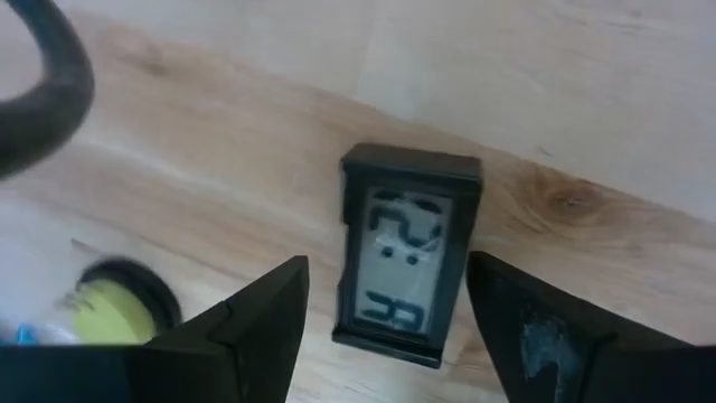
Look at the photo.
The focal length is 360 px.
Give the fingertip-relative position of the small black digital clock at (414, 189), gripper frame.
A: right 0.3 cm, up 2.9 cm and back 1.4 cm
B: right 0.3 cm, down 2.9 cm and back 1.4 cm
Answer: A: right 0.3 cm, up 2.9 cm and back 1.4 cm
